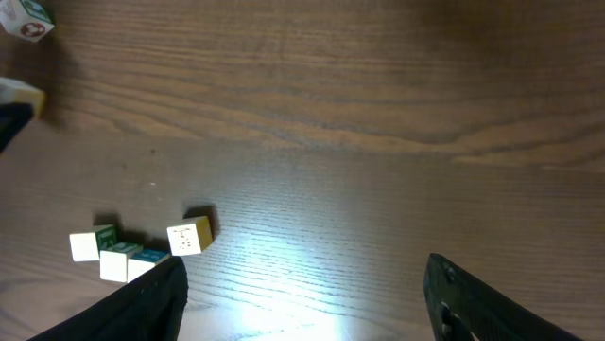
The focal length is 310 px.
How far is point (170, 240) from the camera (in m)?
0.299
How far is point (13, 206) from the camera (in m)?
0.358
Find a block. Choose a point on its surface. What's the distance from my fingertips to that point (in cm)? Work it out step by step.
Where the fingertips would meet: at (298, 282), depth ≈ 9.5 cm
Block: at (89, 242), depth ≈ 31.3 cm
Ahead = object depth - fingertip depth = 31.3 - 9.5 = 21.8 cm
Right of the fingertips ≈ -21.6 cm
Down from the fingertips ≈ 4.0 cm
Straight-line distance = sqrt(ahead^2 + right^2 + down^2) = sqrt(21.8^2 + (-21.6)^2 + 4.0^2) = 30.9 cm
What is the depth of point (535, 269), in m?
0.282
